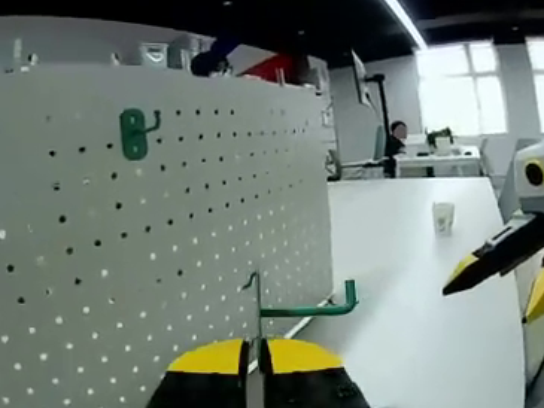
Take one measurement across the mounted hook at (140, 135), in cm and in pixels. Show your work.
Physical size ≈ 4.4 cm
Opposite edges: (140, 110), (140, 160)
Size in the image = 160 - 110 = 50 px
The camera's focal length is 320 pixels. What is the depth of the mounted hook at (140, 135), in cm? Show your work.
Distance = focal length × physical size / size in the image = 320 × 4.4 / 50 = 28.2 cm
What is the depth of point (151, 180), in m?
0.275
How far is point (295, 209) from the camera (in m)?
0.456
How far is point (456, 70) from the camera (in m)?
4.464
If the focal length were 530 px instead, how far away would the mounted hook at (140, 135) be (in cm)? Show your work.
Distance = focal length × physical size / size in the image = 530 × 4.4 / 50 = 46.6 cm
